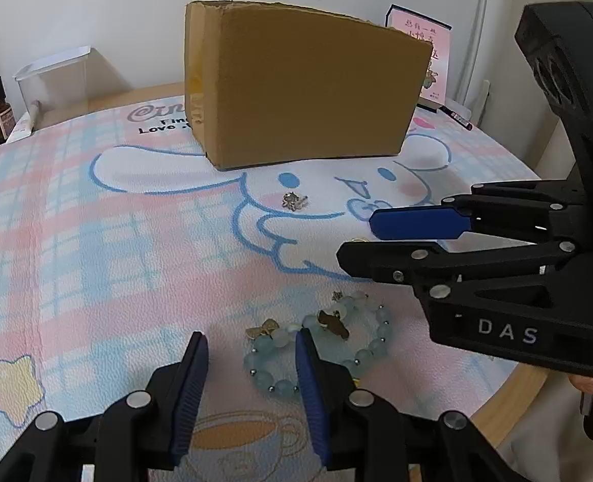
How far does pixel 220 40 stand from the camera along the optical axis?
0.15m

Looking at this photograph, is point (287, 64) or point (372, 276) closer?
point (372, 276)

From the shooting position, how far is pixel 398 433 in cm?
6.1

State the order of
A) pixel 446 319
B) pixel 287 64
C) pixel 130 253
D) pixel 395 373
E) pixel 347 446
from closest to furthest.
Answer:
pixel 347 446, pixel 446 319, pixel 395 373, pixel 130 253, pixel 287 64

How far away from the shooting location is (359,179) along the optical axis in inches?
9.33

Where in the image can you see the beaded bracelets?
[320, 347]

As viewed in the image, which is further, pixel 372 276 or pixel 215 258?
pixel 215 258

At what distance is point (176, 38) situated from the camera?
0.34m

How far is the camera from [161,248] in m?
0.16

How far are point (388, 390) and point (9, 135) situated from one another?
16.80 inches

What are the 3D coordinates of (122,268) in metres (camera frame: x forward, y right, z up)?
(0.142, -0.088, -0.013)

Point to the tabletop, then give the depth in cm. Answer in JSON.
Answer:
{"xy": [508, 403], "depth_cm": 12.5}

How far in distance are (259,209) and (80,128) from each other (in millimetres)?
224

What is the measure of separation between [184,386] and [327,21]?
8.08 inches

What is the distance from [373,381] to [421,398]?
0.085 ft

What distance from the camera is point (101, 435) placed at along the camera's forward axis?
0.05 meters

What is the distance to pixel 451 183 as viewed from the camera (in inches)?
10.73

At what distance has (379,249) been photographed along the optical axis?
13.8 centimetres

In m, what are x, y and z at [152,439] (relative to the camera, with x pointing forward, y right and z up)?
(0.058, -0.033, -0.047)
